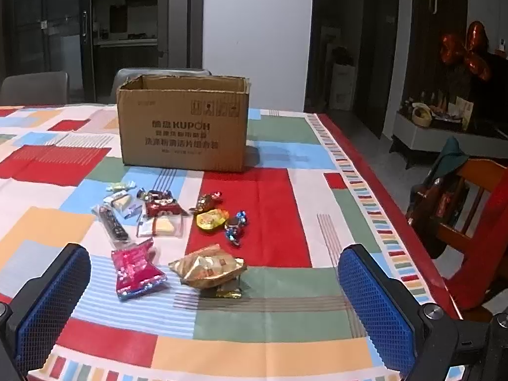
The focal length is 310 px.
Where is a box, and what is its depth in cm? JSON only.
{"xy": [175, 121], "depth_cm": 52.5}
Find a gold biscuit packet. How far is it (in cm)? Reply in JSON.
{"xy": [205, 268], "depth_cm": 29.7}
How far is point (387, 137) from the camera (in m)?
2.643
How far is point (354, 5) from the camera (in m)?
3.199
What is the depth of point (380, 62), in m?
2.816
